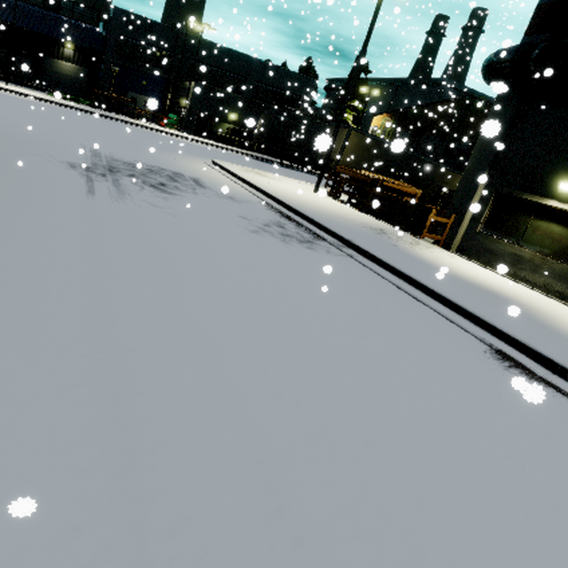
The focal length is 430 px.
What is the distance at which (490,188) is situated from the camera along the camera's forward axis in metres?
16.1

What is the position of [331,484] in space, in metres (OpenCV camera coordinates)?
(0.33, 1.50, 3.38)

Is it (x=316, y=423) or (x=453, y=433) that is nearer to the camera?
(x=316, y=423)

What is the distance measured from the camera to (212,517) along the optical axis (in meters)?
2.70

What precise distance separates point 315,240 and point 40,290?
8.37 metres

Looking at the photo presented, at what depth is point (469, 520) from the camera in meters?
3.58

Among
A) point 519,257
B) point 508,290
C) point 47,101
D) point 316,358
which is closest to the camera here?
point 316,358

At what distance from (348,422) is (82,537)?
2.59 m

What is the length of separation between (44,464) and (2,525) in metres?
0.45

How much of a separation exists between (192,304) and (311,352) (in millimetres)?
1626

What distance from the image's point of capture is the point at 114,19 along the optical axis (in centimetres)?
4088

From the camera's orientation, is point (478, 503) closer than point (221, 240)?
Yes

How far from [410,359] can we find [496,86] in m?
3.93

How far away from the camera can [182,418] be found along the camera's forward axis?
3426mm

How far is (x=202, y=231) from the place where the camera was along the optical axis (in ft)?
30.1

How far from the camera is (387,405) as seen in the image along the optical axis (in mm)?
4778

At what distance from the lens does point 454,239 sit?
16.9 m

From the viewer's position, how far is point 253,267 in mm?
7875

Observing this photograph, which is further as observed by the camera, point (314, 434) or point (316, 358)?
point (316, 358)

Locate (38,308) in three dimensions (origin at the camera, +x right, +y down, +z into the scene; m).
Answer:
(-2.55, 0.25, 4.15)

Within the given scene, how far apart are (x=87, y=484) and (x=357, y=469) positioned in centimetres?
209

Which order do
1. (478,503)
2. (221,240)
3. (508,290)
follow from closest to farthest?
1. (478,503)
2. (221,240)
3. (508,290)

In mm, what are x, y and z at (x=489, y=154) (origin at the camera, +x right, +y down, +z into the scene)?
(7117, -4620, 16004)
